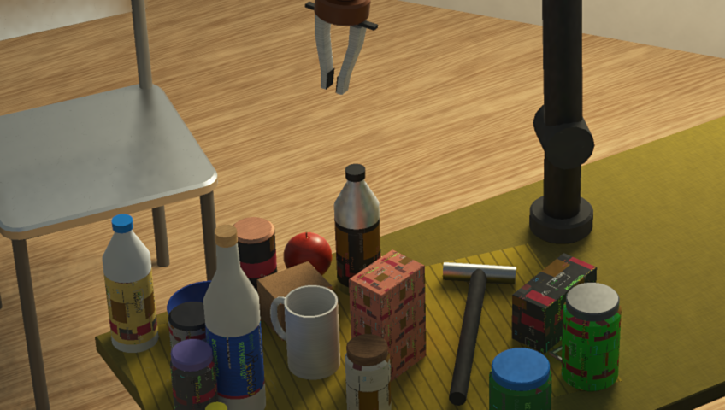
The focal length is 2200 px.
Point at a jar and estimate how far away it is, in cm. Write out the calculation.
Position in the image: (193, 375)
Opposite edges: (171, 376), (216, 372)
Span in pixels = √((216 − 171)² + (376 − 372)²) = 45 px
Actual span ≈ 6.2 cm
Distance = focal length × actual span ÷ span in pixels = 2200 × 6.2 ÷ 45 = 303.1 cm
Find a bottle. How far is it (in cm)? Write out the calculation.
Position in the image: (234, 328)
Opposite edges: (205, 320), (259, 316)
Span in pixels = √((259 − 205)² + (320 − 316)²) = 54 px
Actual span ≈ 7.3 cm
Distance = focal length × actual span ÷ span in pixels = 2200 × 7.3 ÷ 54 = 297.4 cm
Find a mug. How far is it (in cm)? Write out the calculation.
Position in the image: (309, 330)
Opposite edges: (303, 286), (307, 378)
Span in pixels = √((307 − 303)² + (378 − 286)²) = 92 px
Actual span ≈ 13.2 cm
Distance = focal length × actual span ÷ span in pixels = 2200 × 13.2 ÷ 92 = 315.7 cm
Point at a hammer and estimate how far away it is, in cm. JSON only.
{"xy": [472, 317], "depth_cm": 323.4}
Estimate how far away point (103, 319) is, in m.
4.70
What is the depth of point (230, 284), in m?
2.98
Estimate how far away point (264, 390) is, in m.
3.10
